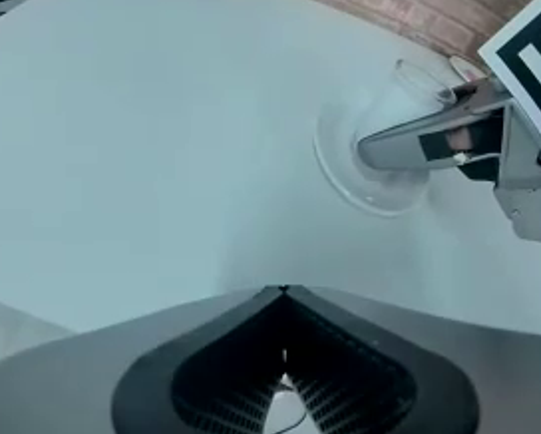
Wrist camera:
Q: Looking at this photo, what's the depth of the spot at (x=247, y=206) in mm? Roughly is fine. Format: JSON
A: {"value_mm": 211}
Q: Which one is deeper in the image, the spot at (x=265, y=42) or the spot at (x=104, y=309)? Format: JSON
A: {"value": "spot at (x=265, y=42)"}
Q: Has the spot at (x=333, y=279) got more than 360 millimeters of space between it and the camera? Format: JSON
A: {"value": false}
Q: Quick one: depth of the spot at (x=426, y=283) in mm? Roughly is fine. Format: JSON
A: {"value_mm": 223}
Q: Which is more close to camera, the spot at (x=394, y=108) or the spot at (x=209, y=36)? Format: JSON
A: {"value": "spot at (x=394, y=108)"}
